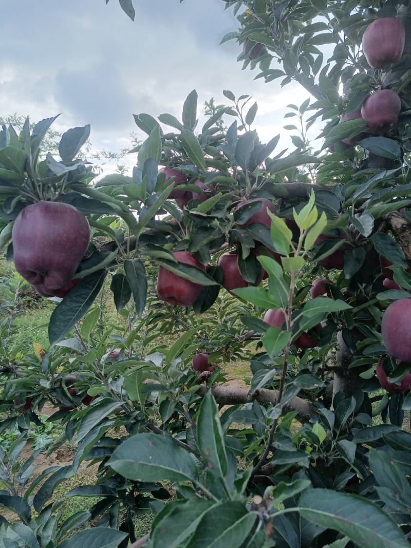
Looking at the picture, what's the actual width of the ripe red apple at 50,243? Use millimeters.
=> 84mm.
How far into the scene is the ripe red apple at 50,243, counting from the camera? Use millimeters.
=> 501mm.
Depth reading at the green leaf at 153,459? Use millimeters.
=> 393mm.
